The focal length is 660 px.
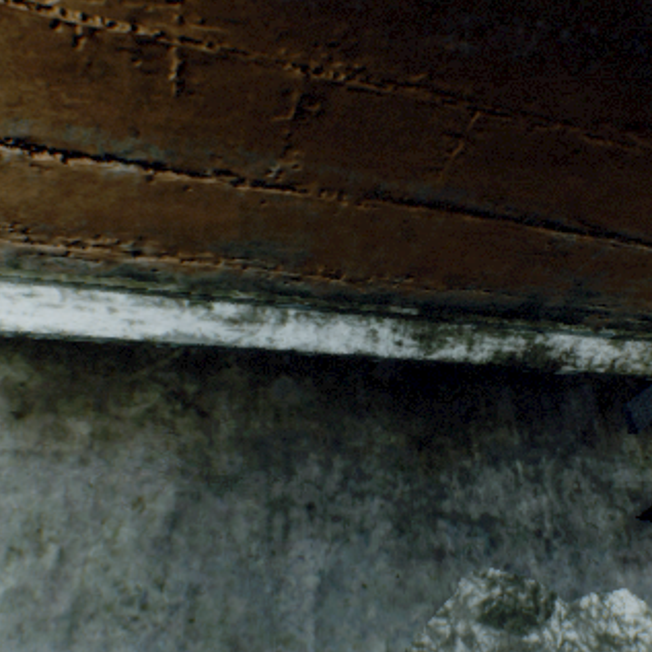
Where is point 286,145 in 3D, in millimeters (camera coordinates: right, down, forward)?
(-61, -334, 1272)

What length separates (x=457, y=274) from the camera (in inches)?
66.7

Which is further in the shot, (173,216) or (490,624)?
(490,624)

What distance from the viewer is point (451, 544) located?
175 centimetres

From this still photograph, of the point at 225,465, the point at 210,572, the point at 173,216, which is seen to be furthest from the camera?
the point at 225,465

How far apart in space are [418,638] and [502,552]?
1.12 ft

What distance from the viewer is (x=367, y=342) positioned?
6.22 ft

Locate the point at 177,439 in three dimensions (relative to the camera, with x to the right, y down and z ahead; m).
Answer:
(-0.36, 0.29, 1.73)

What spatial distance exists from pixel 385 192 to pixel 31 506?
1058 millimetres

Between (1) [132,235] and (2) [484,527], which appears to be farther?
(2) [484,527]

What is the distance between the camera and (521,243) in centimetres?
156

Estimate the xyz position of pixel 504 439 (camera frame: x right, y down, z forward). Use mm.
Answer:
(552, 346, 1934)

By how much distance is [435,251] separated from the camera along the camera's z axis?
1597mm

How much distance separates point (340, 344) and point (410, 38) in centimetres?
98

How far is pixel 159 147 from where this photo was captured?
1.28m

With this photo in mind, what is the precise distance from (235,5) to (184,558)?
1.19 metres

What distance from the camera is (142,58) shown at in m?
1.11

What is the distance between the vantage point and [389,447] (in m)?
1.84

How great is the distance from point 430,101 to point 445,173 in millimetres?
200

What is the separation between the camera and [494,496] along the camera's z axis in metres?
1.84

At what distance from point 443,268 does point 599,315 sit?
605 mm

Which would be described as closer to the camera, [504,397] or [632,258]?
[632,258]

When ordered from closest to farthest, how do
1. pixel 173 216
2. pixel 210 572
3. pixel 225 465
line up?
pixel 173 216, pixel 210 572, pixel 225 465
